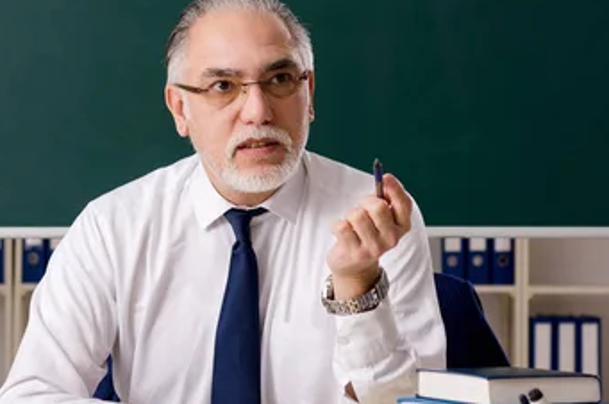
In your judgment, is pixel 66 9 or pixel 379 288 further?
pixel 66 9

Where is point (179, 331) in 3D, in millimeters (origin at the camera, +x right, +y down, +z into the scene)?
(-209, 216, 2422)

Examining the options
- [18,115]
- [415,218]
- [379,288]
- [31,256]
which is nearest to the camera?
[379,288]

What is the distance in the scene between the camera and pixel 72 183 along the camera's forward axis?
11.5ft

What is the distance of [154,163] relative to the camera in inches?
139

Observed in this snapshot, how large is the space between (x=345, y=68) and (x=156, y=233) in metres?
1.20

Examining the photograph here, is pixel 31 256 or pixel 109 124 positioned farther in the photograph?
pixel 31 256

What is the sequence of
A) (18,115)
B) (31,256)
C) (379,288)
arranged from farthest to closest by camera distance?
(31,256) → (18,115) → (379,288)

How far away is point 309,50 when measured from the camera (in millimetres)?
2464

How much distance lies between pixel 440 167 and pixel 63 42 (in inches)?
38.0

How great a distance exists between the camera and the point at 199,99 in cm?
240

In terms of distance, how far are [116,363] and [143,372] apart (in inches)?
2.6

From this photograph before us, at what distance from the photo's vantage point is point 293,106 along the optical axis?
2.39m

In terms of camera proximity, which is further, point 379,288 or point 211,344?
point 211,344

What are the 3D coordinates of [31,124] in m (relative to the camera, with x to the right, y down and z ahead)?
(-0.66, -0.19, 3.50)

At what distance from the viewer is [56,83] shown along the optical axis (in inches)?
138

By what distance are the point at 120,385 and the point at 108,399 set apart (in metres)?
0.08

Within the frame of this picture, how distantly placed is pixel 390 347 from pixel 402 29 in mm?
1694

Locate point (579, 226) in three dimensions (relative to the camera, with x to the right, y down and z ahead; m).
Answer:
(0.67, 0.06, 3.62)

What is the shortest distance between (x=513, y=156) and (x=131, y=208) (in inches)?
54.2

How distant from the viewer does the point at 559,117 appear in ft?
11.8

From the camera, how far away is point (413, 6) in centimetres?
356

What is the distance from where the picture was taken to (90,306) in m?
2.39
